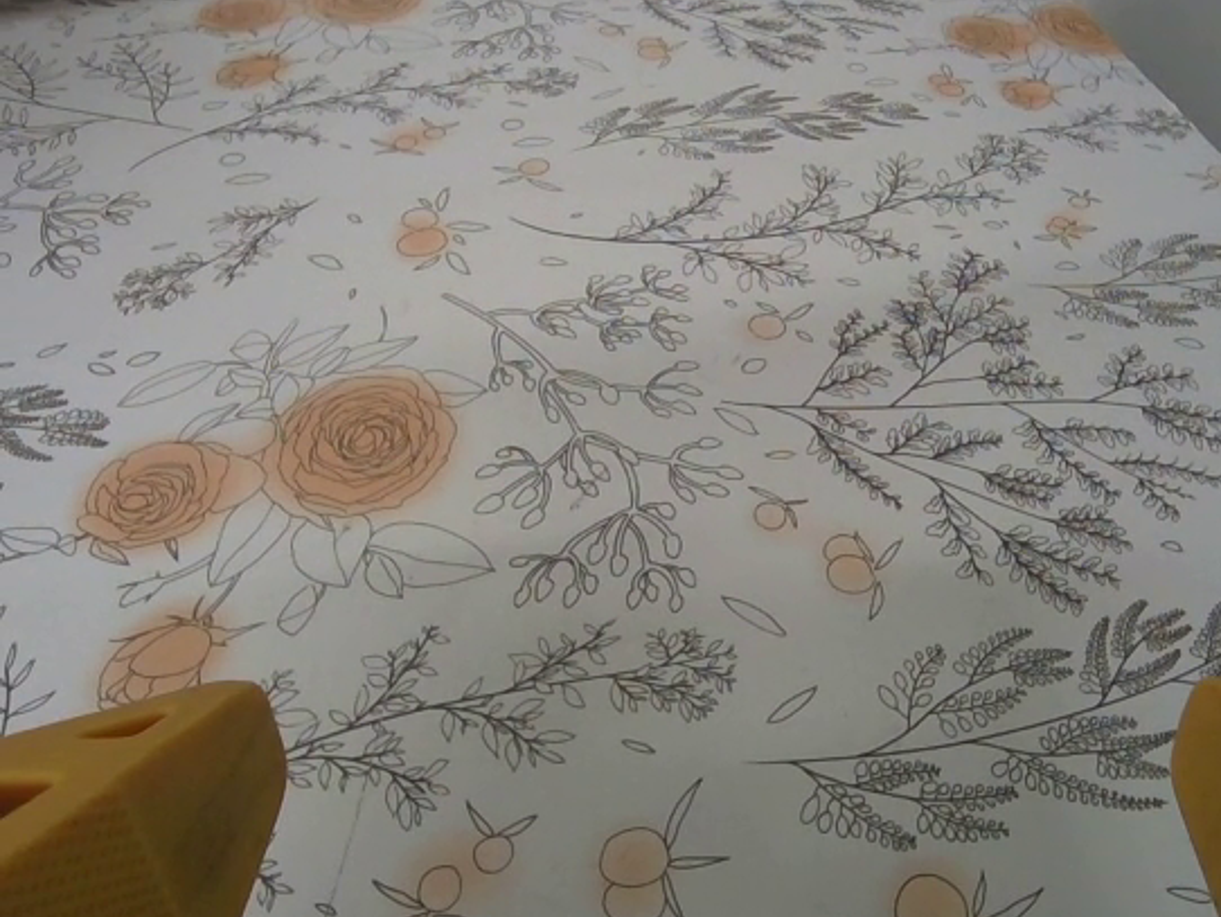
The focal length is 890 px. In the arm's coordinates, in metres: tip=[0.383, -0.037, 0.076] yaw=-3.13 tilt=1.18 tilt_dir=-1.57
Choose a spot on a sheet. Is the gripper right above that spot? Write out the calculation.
Sheet: pixel (724, 411)
Spot straight below the gripper: (715, 877)
Gap right in the picture: about 0.001 m
Gap up in the picture: about 0.097 m
Picture right, in the arm's axes = (cos(yaw), sin(yaw)) = (cos(-3.13), sin(-3.13)) = (-1.000, -0.012)
Picture up, in the arm's axes = (-sin(yaw), cos(yaw)) = (0.012, -1.000)
Move = gap right * picture right + gap up * picture up = 0.001 * (-1.000, -0.012) + 0.097 * (0.012, -1.000) = (0.000, -0.097) m
Goal = tip + move = (0.383, -0.037) + (0.000, -0.097) = (0.383, -0.134) m
Distance to move = sqrt(0.000^2 + (-0.097)^2) = 0.097 m
Lined up (within 0.02 m)? 0.097 >= 0.02, so no
